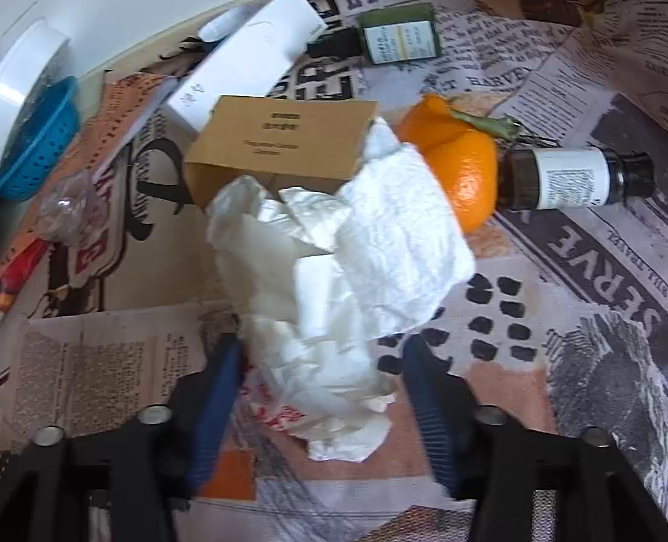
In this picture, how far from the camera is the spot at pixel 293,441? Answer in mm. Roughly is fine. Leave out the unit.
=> 135
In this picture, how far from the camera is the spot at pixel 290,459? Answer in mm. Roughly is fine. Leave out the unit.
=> 132
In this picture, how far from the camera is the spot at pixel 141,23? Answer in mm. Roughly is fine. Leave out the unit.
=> 277
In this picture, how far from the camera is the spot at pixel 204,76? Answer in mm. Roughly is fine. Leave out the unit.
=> 198
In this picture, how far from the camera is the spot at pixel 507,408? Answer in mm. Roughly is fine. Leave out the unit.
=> 118
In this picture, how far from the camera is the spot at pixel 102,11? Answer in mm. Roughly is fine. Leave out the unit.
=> 253
